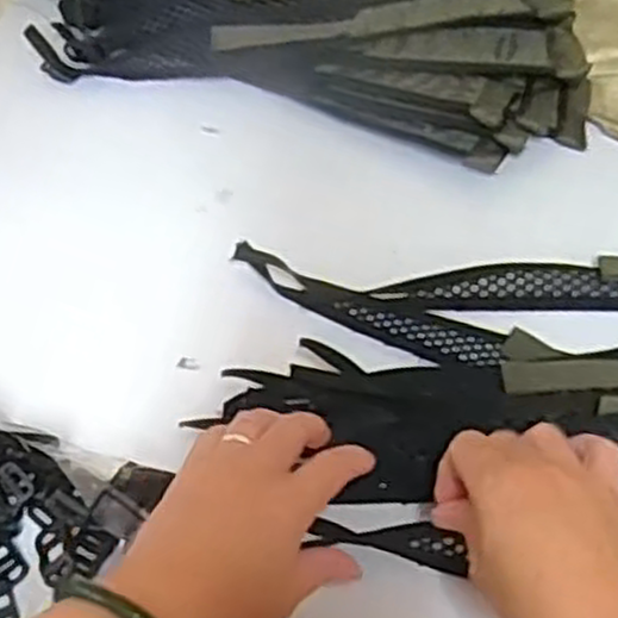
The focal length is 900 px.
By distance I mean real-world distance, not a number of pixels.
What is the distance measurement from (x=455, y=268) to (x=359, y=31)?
25.9 cm

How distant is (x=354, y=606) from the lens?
512 mm

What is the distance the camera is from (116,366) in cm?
62.8

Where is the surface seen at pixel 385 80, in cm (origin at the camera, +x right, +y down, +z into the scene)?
(6.5, -19.6, 77.8)

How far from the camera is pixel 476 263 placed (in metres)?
0.65

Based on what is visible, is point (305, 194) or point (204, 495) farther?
point (305, 194)

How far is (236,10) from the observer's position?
80.3 centimetres

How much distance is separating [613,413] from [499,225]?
18.8 centimetres

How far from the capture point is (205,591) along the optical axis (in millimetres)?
393

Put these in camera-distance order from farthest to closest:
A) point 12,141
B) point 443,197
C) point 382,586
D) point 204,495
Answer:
point 12,141
point 443,197
point 382,586
point 204,495

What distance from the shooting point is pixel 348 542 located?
53.2 centimetres

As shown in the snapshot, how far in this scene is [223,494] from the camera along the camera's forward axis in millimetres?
424

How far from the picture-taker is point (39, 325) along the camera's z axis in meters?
0.65

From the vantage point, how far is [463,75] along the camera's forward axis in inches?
29.54

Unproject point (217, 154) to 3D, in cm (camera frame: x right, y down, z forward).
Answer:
(-7.7, -13.0, 75.8)

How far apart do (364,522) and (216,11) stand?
491mm

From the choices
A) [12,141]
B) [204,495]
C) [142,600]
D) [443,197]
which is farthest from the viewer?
[12,141]

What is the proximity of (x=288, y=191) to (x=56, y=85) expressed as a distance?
254 mm

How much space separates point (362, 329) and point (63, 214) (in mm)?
267

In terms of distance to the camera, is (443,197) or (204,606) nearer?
(204,606)

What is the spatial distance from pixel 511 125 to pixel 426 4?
13.9cm

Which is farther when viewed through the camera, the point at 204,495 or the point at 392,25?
the point at 392,25

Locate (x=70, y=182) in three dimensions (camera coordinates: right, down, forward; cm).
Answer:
(-20.0, -10.6, 74.7)
